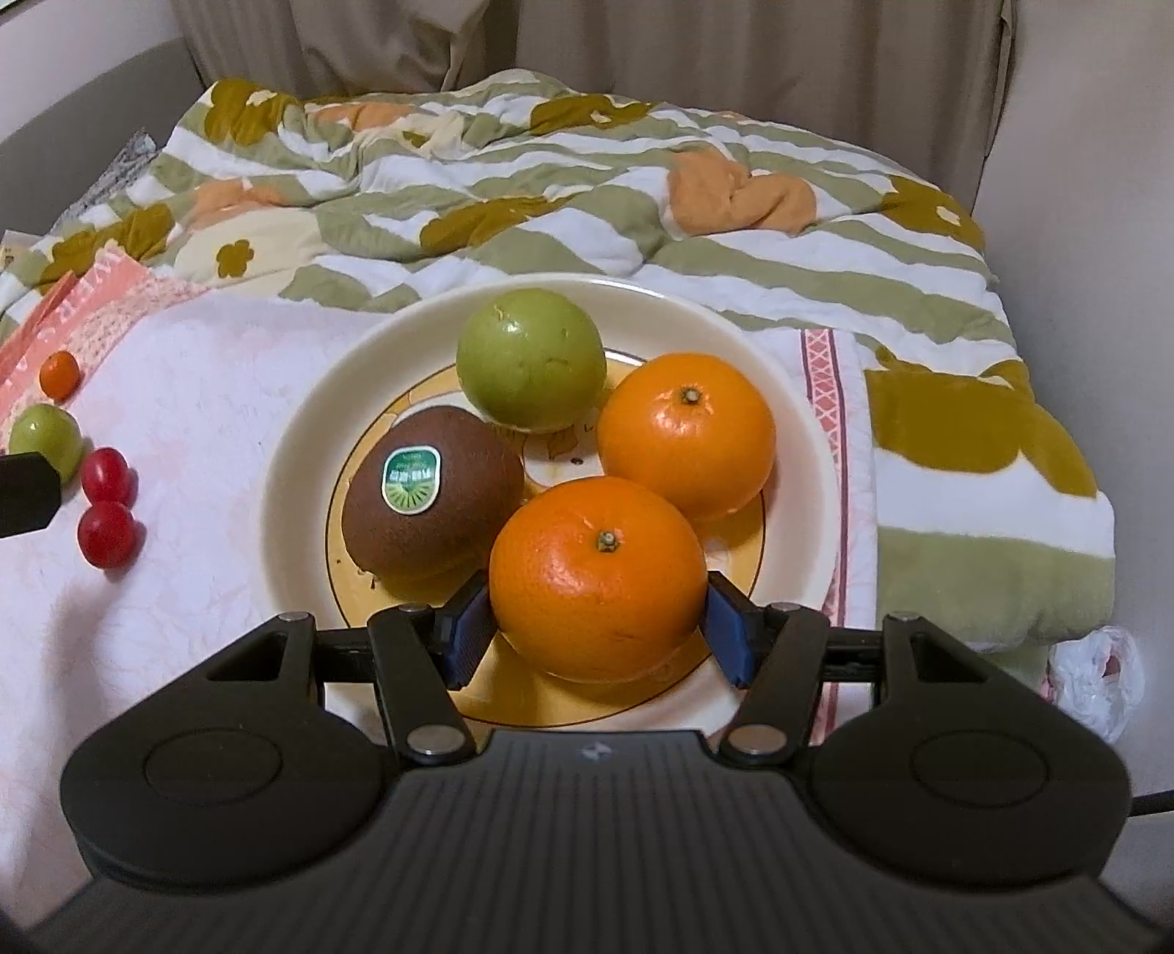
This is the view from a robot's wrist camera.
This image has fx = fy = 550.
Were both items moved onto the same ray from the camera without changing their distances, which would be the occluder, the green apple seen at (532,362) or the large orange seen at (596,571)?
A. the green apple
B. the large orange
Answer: B
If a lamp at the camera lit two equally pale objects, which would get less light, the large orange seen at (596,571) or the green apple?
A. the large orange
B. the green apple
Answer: B
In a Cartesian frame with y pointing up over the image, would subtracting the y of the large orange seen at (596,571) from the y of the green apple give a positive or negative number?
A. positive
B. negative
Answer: A
